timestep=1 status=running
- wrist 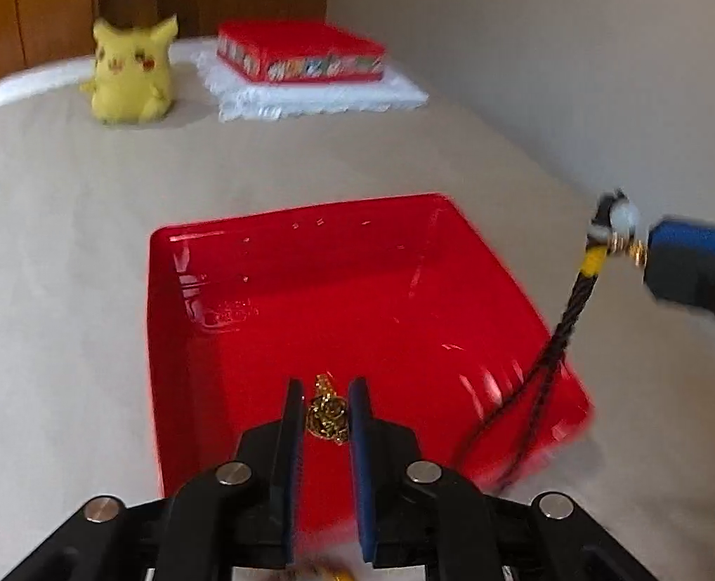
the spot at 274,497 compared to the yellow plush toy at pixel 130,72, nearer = the spot at 274,497
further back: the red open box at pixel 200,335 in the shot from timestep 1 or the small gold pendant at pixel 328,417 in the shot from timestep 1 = the red open box
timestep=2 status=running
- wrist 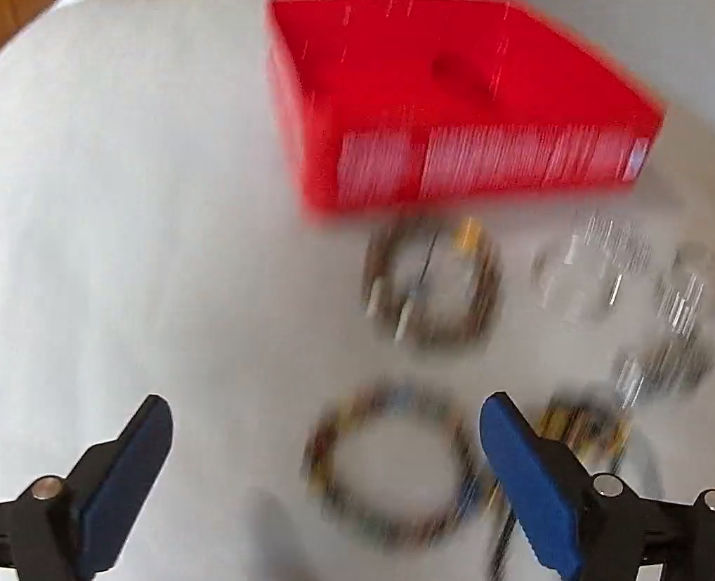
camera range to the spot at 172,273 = 7.8 inches
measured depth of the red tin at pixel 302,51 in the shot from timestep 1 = 23.9 inches
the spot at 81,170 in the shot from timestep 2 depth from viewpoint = 9.7 inches
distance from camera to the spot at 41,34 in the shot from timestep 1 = 49.8 inches
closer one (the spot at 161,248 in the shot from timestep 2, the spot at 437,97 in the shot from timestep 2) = the spot at 161,248 in the shot from timestep 2
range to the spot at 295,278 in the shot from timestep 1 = 14.3 inches
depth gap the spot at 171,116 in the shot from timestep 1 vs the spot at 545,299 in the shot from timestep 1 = 6.8 inches
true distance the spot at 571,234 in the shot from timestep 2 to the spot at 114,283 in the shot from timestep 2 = 10.1 inches
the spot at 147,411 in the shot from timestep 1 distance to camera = 10.4 inches
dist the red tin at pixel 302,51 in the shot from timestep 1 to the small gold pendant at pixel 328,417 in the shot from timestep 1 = 25.3 inches
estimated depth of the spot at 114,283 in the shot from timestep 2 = 7.6 inches
